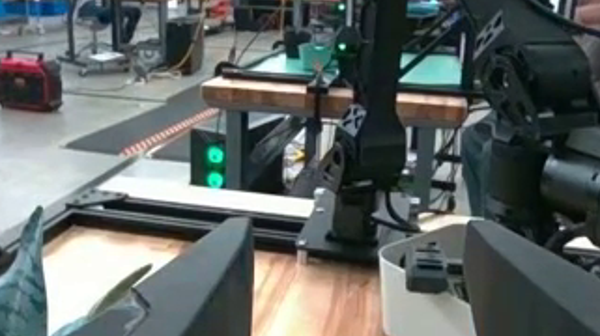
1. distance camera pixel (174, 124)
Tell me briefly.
Pixel (174, 124) sits 445.0 centimetres from the camera.
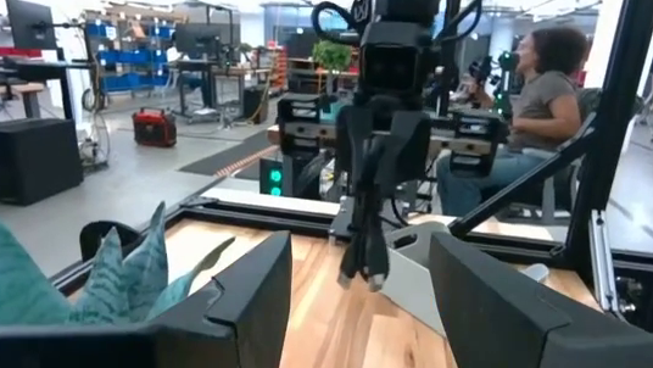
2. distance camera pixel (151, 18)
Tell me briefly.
Pixel (151, 18) sits 511.8 centimetres from the camera.
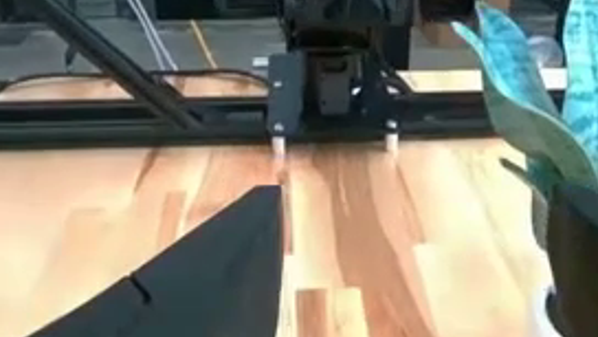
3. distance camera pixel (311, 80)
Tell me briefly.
Pixel (311, 80) sits 67.2 centimetres from the camera.
